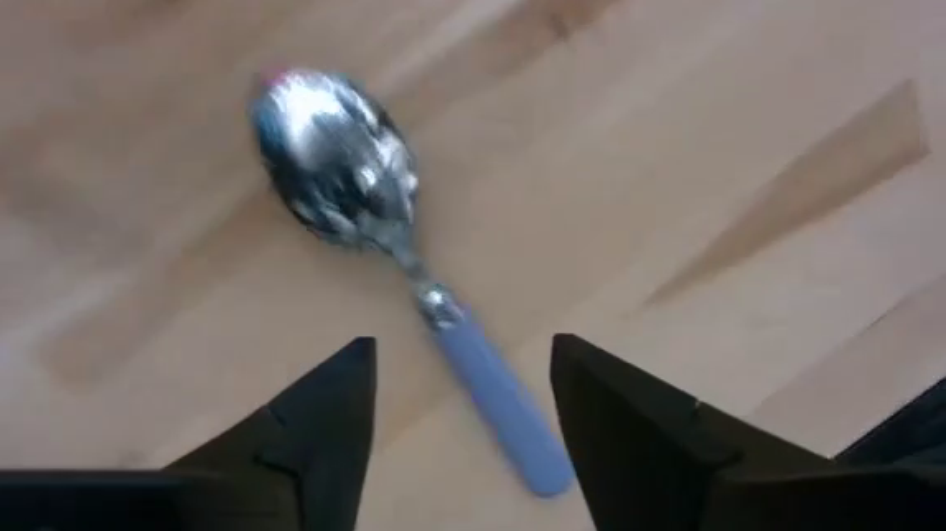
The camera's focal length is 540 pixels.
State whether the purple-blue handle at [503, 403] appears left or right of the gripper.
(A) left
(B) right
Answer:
(B)
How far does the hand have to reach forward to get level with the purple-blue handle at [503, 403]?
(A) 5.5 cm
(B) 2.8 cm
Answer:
(A)
